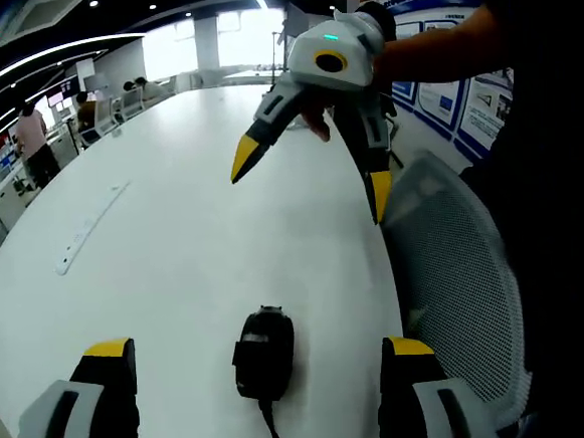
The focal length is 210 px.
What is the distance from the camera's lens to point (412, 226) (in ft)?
1.12

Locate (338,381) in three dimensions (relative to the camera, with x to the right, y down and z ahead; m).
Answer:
(0.057, 0.178, 0.184)

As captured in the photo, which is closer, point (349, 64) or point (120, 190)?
point (349, 64)

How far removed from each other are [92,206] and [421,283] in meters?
0.71

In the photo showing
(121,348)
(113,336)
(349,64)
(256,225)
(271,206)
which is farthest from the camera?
(271,206)

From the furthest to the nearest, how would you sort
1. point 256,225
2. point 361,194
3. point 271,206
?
point 361,194 > point 271,206 > point 256,225

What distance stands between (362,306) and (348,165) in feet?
1.24

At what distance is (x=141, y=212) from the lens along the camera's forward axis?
0.35 metres

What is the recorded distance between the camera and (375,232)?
1.179 feet

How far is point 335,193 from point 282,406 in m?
0.38

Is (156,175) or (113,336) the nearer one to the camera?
(113,336)

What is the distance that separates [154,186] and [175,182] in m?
0.06

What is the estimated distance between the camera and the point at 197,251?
0.30 meters

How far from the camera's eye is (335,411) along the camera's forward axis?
15.7 centimetres

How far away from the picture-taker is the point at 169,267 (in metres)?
0.27

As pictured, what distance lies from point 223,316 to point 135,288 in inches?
5.69

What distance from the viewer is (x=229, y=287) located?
0.26 m

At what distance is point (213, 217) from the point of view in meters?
0.35

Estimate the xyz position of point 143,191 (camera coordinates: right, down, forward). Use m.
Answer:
(-0.337, -0.071, 0.402)

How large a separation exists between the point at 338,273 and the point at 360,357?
12.2cm

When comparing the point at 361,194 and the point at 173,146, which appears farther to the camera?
the point at 173,146

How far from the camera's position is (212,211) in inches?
14.33

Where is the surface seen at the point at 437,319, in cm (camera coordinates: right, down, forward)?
(21.2, 13.4, 22.5)
